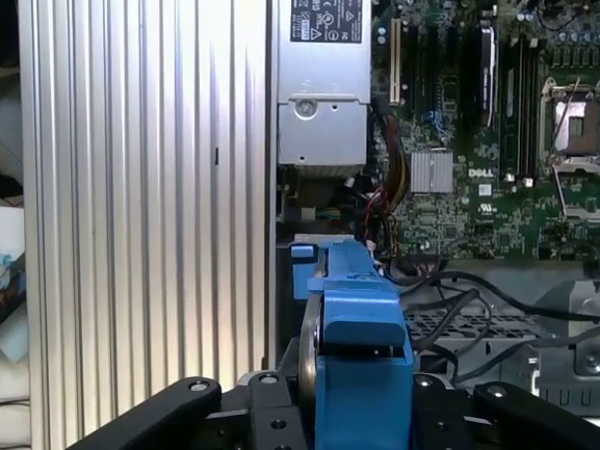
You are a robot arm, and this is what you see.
[INFO] farther of pixel 399,232 and pixel 279,238: pixel 399,232
[INFO] distance from camera to pixel 35,123: 46.1 cm
[INFO] pixel 397,285 / pixel 279,238 distance: 17.6 cm
[INFO] pixel 303,362 z-depth: 11.6 cm
[INFO] pixel 512,89 distance to camera: 41.4 cm
[INFO] nearer to lens (pixel 397,285 / pixel 293,182): pixel 293,182
[INFO] line length pixel 303,362 to pixel 35,123: 48.0 cm
